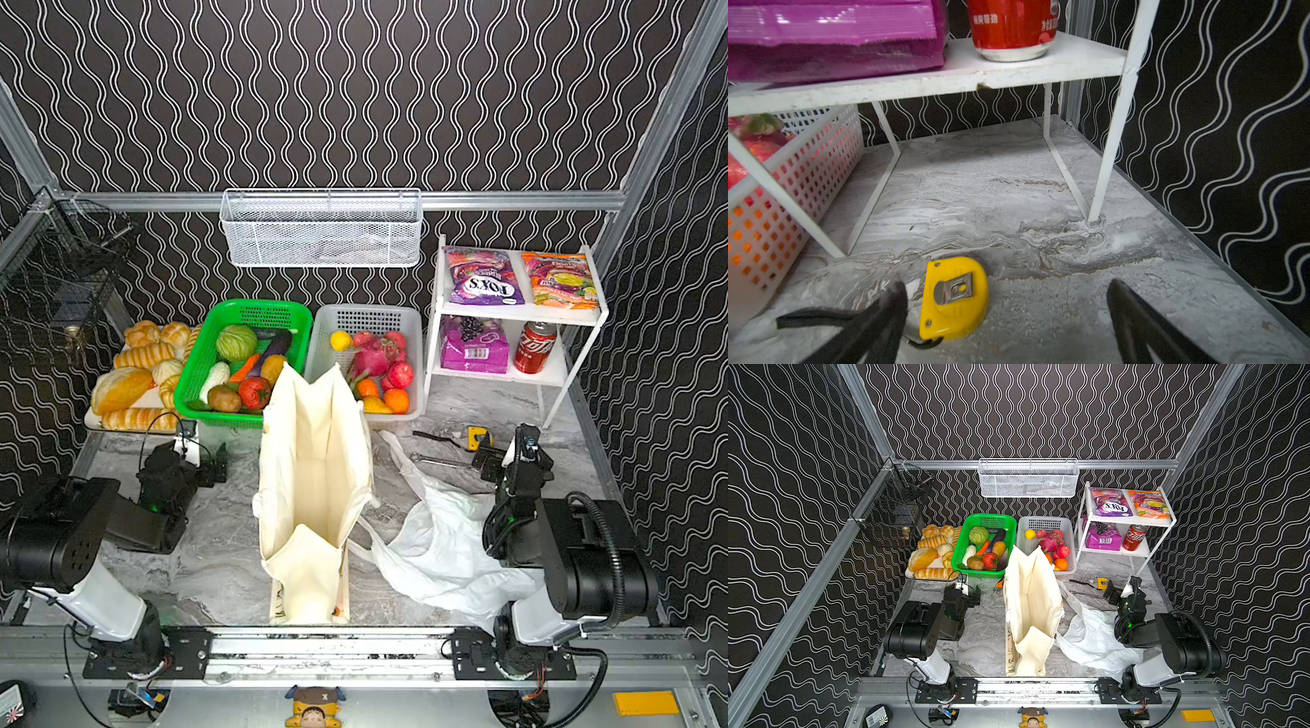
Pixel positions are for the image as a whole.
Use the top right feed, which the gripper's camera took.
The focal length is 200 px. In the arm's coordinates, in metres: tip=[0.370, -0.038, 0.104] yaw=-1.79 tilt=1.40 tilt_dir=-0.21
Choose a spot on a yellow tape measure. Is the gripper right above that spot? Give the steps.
Yellow tape measure: at (953, 299)
Where the gripper would land: (1014, 359)
Error right in the image ≈ -0.047 m
Error up in the image ≈ 0.031 m
Image right, in the arm's axes = (cos(yaw), sin(yaw)) = (cos(-1.79), sin(-1.79)) = (-0.217, -0.976)
Image up, in the arm's axes = (-sin(yaw), cos(yaw)) = (0.976, -0.217)
Move = error right × image right + error up × image up = -0.047 × (-0.217, -0.976) + 0.031 × (0.976, -0.217) = (0.040, 0.039) m
Goal = tip + move = (0.370, -0.038) + (0.040, 0.039) = (0.410, 0.001) m
Length of the move = √(0.040² + 0.039²) = 0.056 m
Lined up (within 0.02 m)? 0.056 ≥ 0.02, so no
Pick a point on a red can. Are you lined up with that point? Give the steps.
Red can: at (1012, 28)
Where the gripper would land: (1014, 359)
Error right in the image ≈ 0.010 m
Error up in the image ≈ 0.116 m
Image right, in the arm's axes = (cos(yaw), sin(yaw)) = (cos(-1.79), sin(-1.79)) = (-0.217, -0.976)
Image up, in the arm's axes = (-sin(yaw), cos(yaw)) = (0.976, -0.217)
Move = error right × image right + error up × image up = 0.010 × (-0.217, -0.976) + 0.116 × (0.976, -0.217) = (0.111, -0.035) m
Goal = tip + move = (0.370, -0.038) + (0.111, -0.035) = (0.481, -0.073) m
Length of the move = √(0.111² + (-0.035)²) = 0.116 m
Lined up (within 0.02 m)? 0.116 ≥ 0.02, so no
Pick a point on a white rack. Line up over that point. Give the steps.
White rack: at (948, 79)
Where the gripper would land: (1014, 359)
Error right in the image ≈ -0.033 m
Error up in the image ≈ 0.099 m
Image right, in the arm's axes = (cos(yaw), sin(yaw)) = (cos(-1.79), sin(-1.79)) = (-0.217, -0.976)
Image up, in the arm's axes = (-sin(yaw), cos(yaw)) = (0.976, -0.217)
Move = error right × image right + error up × image up = -0.033 × (-0.217, -0.976) + 0.099 × (0.976, -0.217) = (0.104, 0.011) m
Goal = tip + move = (0.370, -0.038) + (0.104, 0.011) = (0.474, -0.027) m
Length of the move = √(0.104² + 0.011²) = 0.105 m
Lined up to begin with (within 0.02 m)? 0.105 ≥ 0.02, so no
